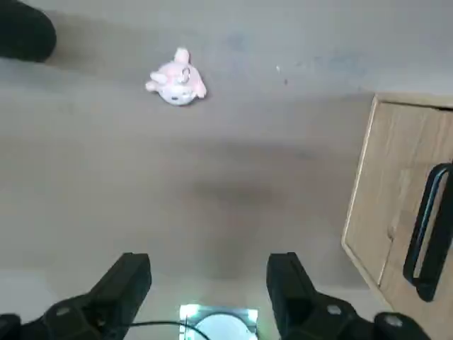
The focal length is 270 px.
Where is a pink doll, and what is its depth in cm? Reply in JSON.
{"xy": [178, 84], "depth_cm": 45.8}
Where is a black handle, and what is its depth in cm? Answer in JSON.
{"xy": [425, 227], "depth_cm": 33.4}
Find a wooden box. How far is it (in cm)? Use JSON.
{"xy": [396, 192], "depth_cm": 44.0}
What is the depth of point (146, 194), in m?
0.598
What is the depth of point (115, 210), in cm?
61.0
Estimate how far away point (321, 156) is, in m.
0.570
